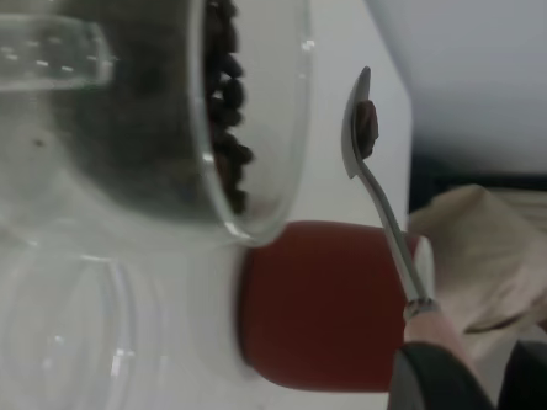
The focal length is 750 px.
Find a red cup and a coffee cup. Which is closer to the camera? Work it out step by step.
Red cup: pixel (323, 307), depth ≈ 36.7 cm
Coffee cup: pixel (112, 81), depth ≈ 17.5 cm
Comparison: 17.5 < 36.7
Answer: coffee cup
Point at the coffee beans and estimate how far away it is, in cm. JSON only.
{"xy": [227, 94], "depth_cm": 20.8}
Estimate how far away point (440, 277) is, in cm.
109.8
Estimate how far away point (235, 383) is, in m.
0.40
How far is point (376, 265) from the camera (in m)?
0.36
